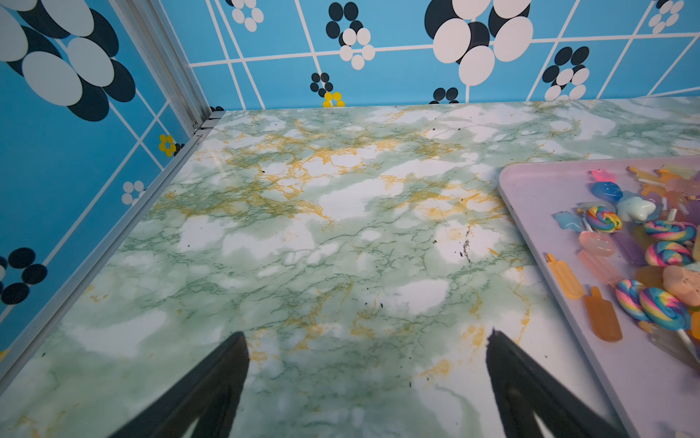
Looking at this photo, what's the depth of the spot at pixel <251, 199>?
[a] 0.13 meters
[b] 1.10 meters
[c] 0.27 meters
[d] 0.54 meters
c
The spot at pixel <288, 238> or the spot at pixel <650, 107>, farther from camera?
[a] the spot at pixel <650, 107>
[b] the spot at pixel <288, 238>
a
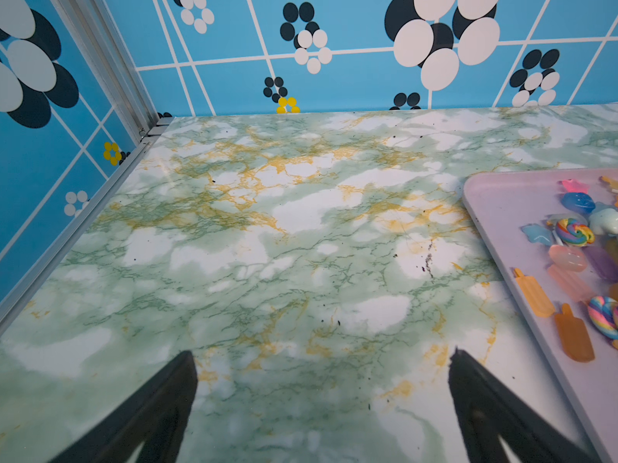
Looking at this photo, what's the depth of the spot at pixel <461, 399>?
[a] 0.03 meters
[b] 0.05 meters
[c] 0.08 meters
c
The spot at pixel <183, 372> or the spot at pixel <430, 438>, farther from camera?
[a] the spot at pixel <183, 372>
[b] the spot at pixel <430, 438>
b
